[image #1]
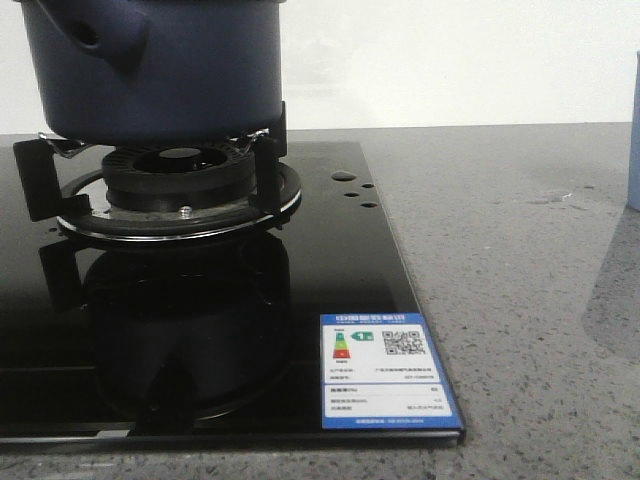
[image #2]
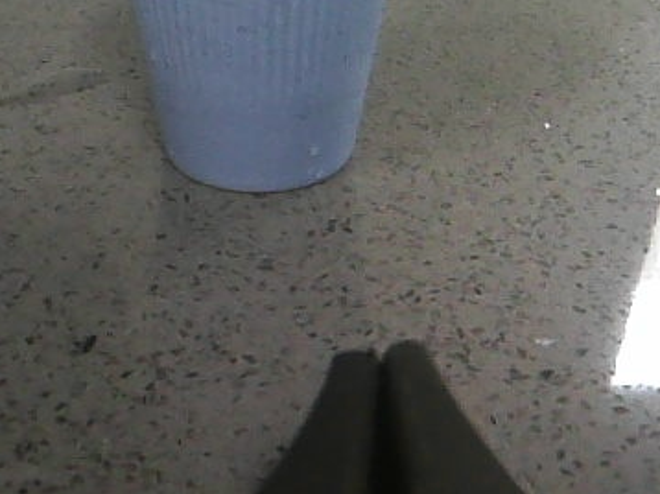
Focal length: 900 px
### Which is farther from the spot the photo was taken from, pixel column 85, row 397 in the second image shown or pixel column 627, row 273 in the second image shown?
pixel column 627, row 273 in the second image shown

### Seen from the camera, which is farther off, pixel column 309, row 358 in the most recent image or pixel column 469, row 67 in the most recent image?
pixel column 469, row 67 in the most recent image

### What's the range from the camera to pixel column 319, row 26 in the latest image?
21.4 cm

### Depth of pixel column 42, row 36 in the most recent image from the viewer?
33.4 cm

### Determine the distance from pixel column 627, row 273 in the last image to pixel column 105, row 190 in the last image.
14.1 cm

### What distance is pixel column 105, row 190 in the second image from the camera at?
25.2 cm

